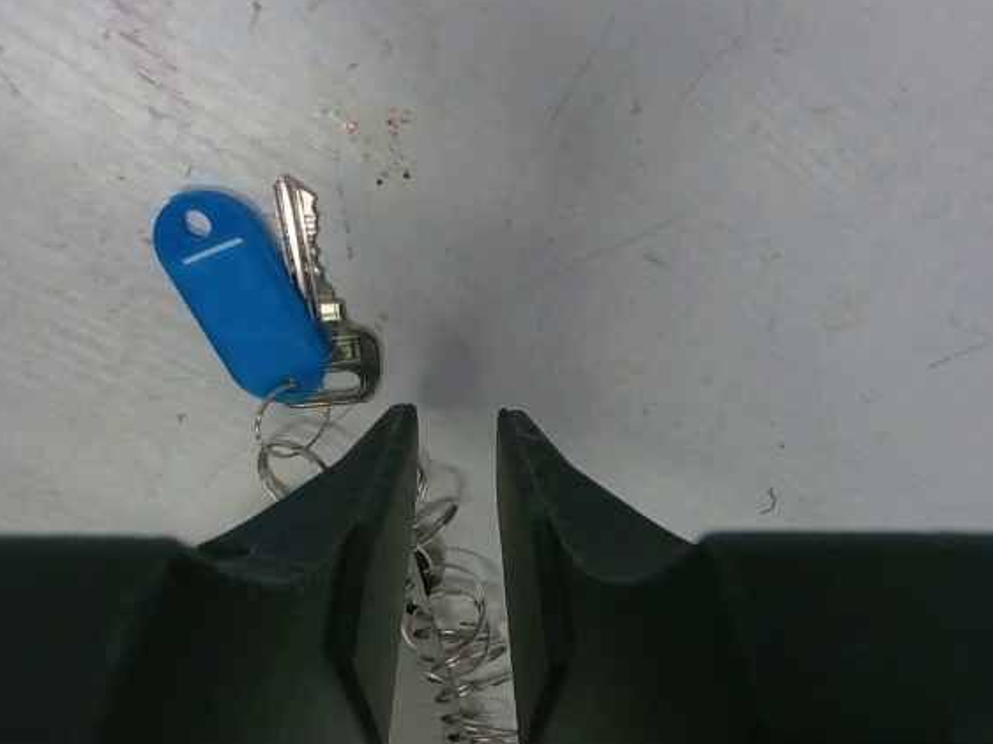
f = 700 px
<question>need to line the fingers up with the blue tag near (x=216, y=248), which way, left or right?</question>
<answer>Left</answer>
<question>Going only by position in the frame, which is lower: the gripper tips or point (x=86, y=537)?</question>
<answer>Point (x=86, y=537)</answer>
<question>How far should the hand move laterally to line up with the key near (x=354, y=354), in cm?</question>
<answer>2.3 centimetres to the left</answer>
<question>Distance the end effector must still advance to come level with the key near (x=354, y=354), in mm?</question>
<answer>13 millimetres</answer>
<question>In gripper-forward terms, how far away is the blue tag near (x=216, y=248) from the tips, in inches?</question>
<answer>0.7 inches</answer>
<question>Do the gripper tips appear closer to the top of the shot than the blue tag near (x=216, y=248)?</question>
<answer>No</answer>
